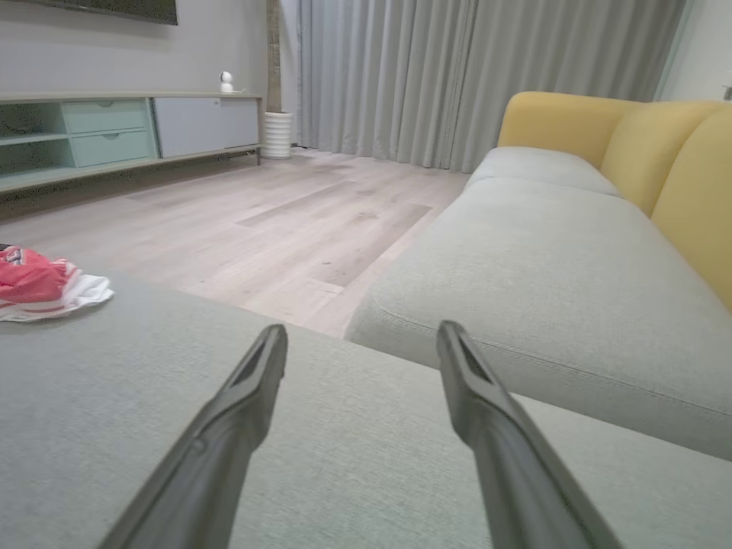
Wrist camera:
1. what is distance of the yellow-backed sofa at (632, 228) to the camera
1. 88 cm 2. 22 cm 3. 176 cm 4. 45 cm
1
2. Quick one: the spot at pixel (258, 387) nearer the lens than the spot at pixel (569, 394)?
1. Yes 2. No
1
3. Estimate depth: the spot at pixel (513, 223).
1. 81 cm 2. 121 cm 3. 55 cm 4. 181 cm
1
